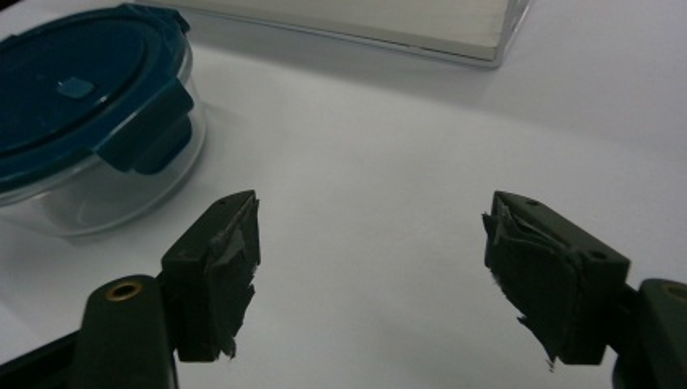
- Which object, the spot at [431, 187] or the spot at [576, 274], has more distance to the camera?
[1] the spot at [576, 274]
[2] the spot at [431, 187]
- [2]
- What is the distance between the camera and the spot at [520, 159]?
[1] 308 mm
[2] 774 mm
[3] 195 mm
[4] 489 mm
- [3]
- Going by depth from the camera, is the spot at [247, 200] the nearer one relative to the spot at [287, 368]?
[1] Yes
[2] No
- [1]
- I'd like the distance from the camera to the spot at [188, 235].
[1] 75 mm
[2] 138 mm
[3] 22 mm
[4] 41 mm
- [1]
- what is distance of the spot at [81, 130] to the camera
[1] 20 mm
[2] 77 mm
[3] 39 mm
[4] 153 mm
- [4]
